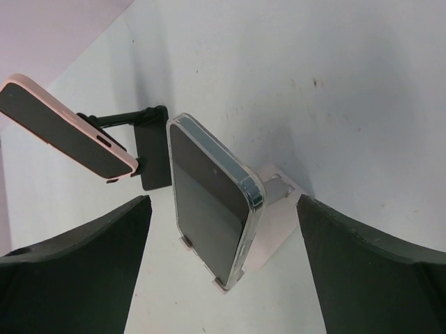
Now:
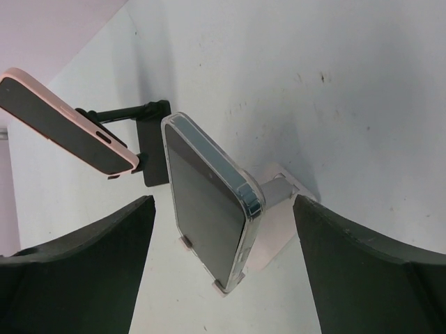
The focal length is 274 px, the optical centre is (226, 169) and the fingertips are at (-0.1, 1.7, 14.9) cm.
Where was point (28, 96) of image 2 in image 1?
[30, 101]
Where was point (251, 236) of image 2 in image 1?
[253, 228]
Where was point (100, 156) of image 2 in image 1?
[99, 160]
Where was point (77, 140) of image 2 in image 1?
[77, 145]
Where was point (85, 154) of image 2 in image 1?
[84, 158]
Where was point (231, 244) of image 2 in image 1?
[231, 240]
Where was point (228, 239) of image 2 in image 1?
[228, 235]
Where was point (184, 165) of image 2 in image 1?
[187, 165]
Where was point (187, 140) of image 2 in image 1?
[192, 138]
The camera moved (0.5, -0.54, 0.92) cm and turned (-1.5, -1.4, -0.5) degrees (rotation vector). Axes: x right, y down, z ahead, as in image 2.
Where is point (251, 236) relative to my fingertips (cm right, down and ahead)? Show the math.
Same point in image 1: (253, 228)
Lens distortion: small
Without the rotation = (253, 228) rotated by (1.5, 1.4, 0.5) degrees = (259, 221)
Parallax in y = 221 - 236 = -15 px
Pixels from centre = 221 - 169 = 52 px
Depth = (focal length * move down - pixels from centre * move ahead) / parallax = (274 * (-0.54) - 52 * 0.92) / (-15) = (-147.96 - 47.84) / (-15) = -195.8 / (-15) = 13.1 cm
Right of the camera = (x - centre x) * depth / focal length = (251 - 226) * 13.1 / 274 = 1.2 cm
Down from the camera = (y - centre y) * depth / focal length = (236 - 169) * 13.1 / 274 = 3.2 cm
Offset = (right, down, depth) - fingertips = (1.2, 3.2, 13.1) - (-0.1, 1.7, 14.9) = (1.3, 1.5, -1.8) cm
Would closing now pinch that exact spot? yes
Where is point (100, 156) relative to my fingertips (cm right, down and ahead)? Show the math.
Same point in image 1: (99, 160)
Lens distortion: small
Without the rotation = (99, 160) rotated by (1.5, 1.4, 0.5) degrees = (107, 152)
Parallax in x = 107 - 100 = 7 px, too small to triangulate
Depth by eye ≈ 31.3 cm
Right of the camera = (x - centre x) * depth / focal length = (100 - 226) * 31.3 / 274 = -14.4 cm
Down from the camera = (y - centre y) * depth / focal length = (156 - 169) * 31.3 / 274 = -1.5 cm
Offset = (right, down, depth) - fingertips = (-14.4, -1.5, 31.3) - (-0.1, 1.7, 14.9) = (-14.3, -3.2, 16.4) cm
Would closing now pinch that exact spot? no
